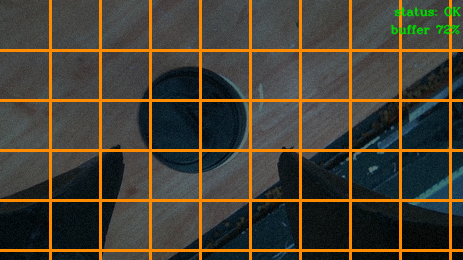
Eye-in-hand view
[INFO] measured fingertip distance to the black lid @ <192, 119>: 73mm
